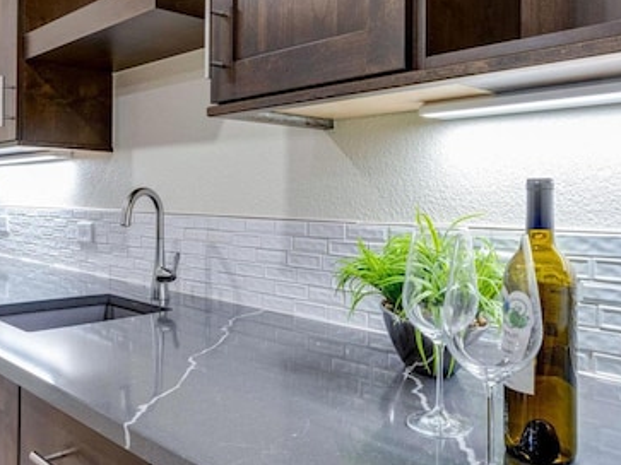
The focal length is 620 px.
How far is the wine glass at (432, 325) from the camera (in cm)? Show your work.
Endpoints: (448, 229), (447, 438)
Physical span: about 27.7 cm
Span in pixels = sqrt((448 - 447)^2 + (438 - 229)^2) = 209 px
Depth = focal length * physical span / span in pixels = 620 * 27.7 / 209 = 82.2 cm
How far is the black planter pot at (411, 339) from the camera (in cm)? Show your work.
Endpoints: (380, 310), (455, 369)
Physical span: about 16.5 cm
Span in pixels = sqrt((455 - 380)^2 + (369 - 310)^2) = 95 px
Depth = focal length * physical span / span in pixels = 620 * 16.5 / 95 = 107.7 cm
